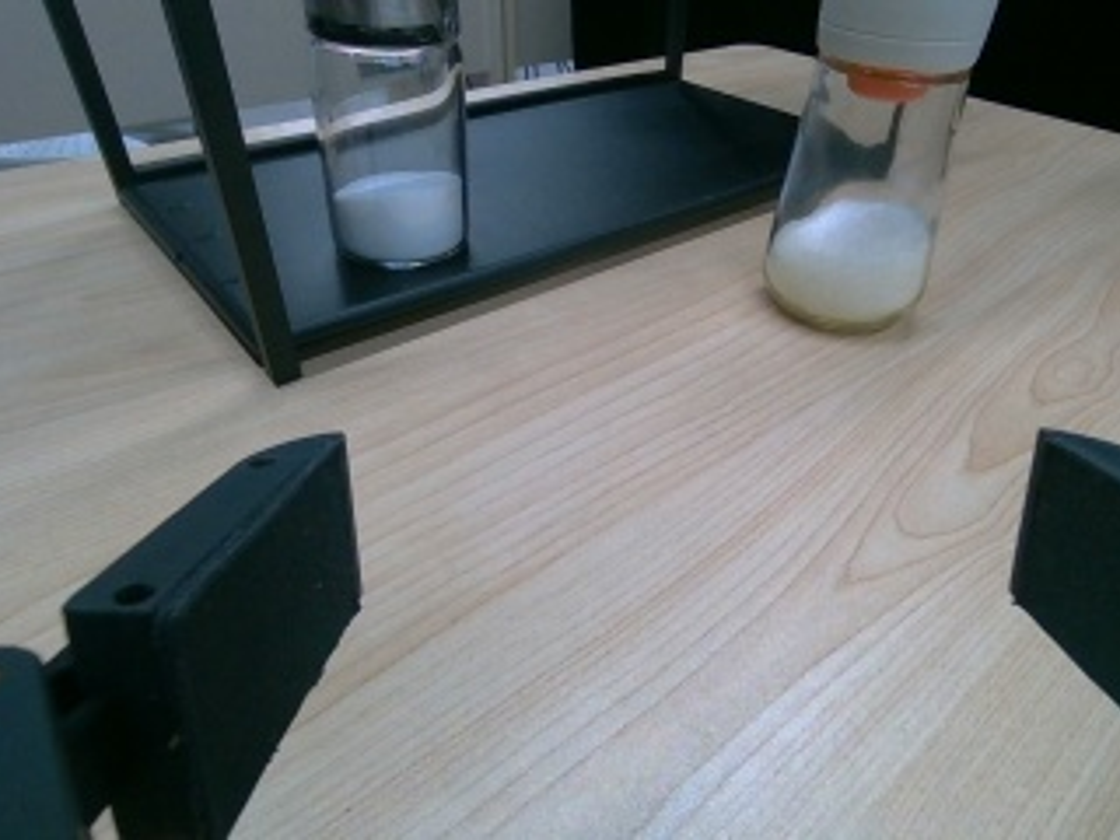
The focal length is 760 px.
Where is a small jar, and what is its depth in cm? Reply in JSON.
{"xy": [386, 61], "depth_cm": 27.8}
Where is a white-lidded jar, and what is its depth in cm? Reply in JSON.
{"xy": [897, 43], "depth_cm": 24.8}
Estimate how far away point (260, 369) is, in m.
0.28
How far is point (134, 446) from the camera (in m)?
0.24
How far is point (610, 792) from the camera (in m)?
0.16
